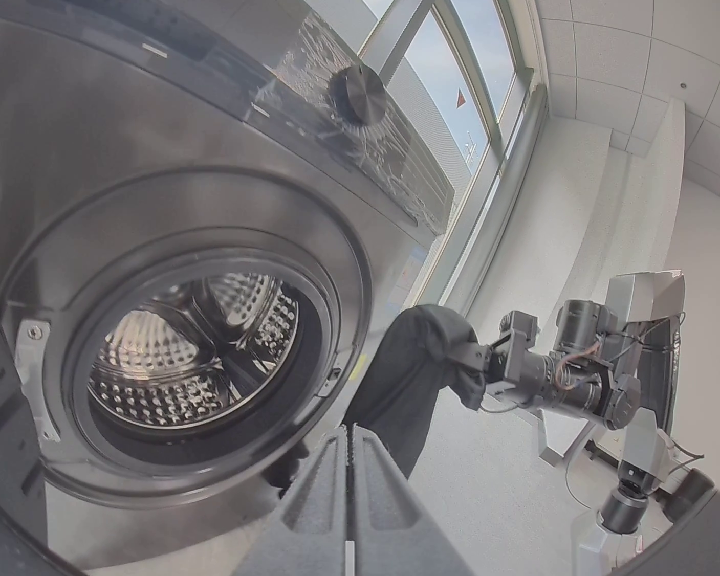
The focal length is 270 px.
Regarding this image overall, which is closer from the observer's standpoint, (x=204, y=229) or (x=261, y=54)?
(x=261, y=54)

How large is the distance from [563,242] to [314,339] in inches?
92.08

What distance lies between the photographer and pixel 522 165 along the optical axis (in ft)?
6.223

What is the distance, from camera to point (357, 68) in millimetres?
205

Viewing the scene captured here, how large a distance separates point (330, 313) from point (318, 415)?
0.220m

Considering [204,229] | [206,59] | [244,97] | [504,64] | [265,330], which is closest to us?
[206,59]

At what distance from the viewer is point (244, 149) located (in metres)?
0.179

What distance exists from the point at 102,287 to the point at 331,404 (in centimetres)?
41.0

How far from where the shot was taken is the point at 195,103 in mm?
137

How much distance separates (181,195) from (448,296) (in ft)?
6.904

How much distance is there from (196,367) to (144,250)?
1.635ft

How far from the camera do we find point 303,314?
1.229ft

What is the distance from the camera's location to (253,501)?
41.6cm

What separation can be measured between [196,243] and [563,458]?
7.017 feet

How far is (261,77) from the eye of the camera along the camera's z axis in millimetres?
155

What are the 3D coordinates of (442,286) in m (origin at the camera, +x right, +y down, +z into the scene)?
(0.625, -0.009, 1.983)

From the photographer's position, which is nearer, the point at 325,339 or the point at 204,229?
the point at 204,229

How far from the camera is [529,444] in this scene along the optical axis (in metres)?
1.487

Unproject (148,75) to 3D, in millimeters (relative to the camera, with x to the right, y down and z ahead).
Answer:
(-128, -133, 106)

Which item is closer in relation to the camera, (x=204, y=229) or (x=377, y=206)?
(x=204, y=229)

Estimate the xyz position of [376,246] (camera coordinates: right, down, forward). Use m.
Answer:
(0.023, -0.056, 0.358)

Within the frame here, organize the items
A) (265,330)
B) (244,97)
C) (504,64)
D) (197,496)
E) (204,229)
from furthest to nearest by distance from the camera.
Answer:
(504,64), (265,330), (197,496), (204,229), (244,97)

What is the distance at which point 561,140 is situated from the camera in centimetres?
189.2
